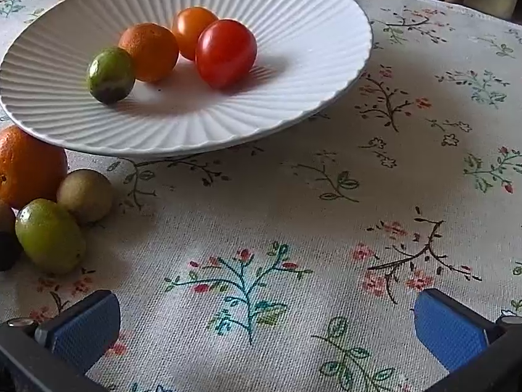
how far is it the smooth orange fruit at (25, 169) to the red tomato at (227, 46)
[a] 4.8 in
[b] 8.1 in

[a] 4.8 in

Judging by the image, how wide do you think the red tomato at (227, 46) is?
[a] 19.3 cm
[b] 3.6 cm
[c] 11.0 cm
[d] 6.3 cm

[b] 3.6 cm

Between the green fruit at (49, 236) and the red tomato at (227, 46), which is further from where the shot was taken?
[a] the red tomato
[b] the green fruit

[a] the red tomato

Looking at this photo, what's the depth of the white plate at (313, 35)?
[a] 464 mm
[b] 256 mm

[b] 256 mm

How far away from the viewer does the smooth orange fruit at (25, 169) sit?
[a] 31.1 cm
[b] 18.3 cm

[b] 18.3 cm

